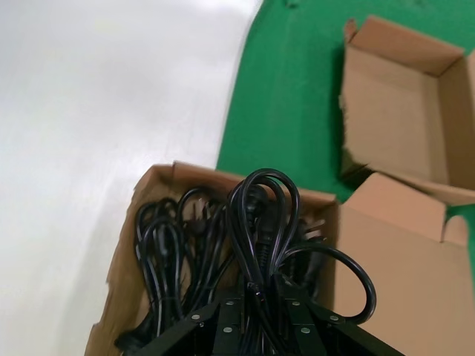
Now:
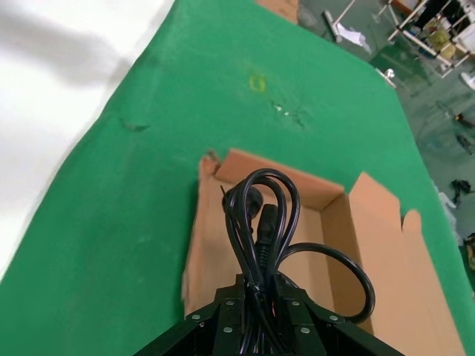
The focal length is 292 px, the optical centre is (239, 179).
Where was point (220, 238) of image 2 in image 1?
[355, 87]
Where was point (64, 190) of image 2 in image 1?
[253, 48]
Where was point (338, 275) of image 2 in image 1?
[450, 122]
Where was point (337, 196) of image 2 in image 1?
[456, 60]
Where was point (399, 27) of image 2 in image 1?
out of view
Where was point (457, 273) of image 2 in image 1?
out of view
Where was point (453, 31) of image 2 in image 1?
out of view
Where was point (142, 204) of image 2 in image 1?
[301, 61]
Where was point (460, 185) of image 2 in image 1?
out of view
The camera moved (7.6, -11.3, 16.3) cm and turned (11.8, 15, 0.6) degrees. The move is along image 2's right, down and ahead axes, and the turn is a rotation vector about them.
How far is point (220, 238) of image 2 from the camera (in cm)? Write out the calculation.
Match in image 1: (355, 87)
Lens distortion: small
Corrected for the turn = (355, 87) rotated by (-11.8, -15, -0.6) degrees = (270, 153)
Shift in y = 153 - 238 = -85 px
Pixels from centre = 153 - 179 = -26 px
Depth = (focal length * move down - pixels from centre * move ahead) / shift = (292 * (-11.3) - (-26) * 16.3) / (-85) = (-3299.6 - (-423.8)) / (-85) = -2875.8 / (-85) = 33.8 cm
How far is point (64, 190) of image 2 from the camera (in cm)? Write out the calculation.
Match in image 1: (253, 48)
Lens distortion: small
Corrected for the turn = (253, 48) rotated by (-11.8, -15, -0.6) degrees = (176, 114)
Shift in x = 176 - 64 = 112 px
Pixels from centre = 176 - 239 = -63 px
Depth = (focal length * move right - pixels from centre * move ahead) / shift = (292 * 7.6 - (-63) * 16.3) / 112 = (2219.2 - (-1026.9)) / 112 = 3246.1 / 112 = 29.0 cm
